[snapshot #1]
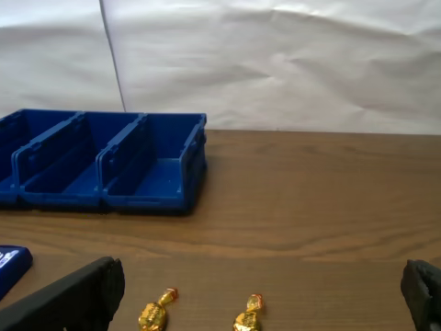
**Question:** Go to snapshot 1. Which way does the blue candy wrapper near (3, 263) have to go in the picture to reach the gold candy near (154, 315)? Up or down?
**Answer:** Down.

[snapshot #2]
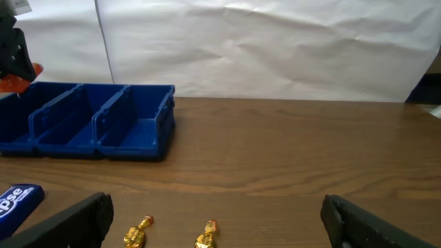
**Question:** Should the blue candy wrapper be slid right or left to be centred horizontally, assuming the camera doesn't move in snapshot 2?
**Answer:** Right.

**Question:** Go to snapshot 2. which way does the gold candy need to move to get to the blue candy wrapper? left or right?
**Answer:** Left.

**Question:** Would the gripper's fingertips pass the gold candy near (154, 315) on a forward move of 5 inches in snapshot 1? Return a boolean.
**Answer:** True

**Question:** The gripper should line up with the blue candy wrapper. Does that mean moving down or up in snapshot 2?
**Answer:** Down.

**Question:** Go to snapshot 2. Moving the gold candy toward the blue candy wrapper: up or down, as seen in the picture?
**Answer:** Up.

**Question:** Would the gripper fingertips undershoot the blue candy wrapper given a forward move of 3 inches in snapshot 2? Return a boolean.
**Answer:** True

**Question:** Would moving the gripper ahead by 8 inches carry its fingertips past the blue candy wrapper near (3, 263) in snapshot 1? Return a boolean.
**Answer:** True

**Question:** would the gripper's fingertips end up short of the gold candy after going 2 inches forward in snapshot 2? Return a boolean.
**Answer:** True

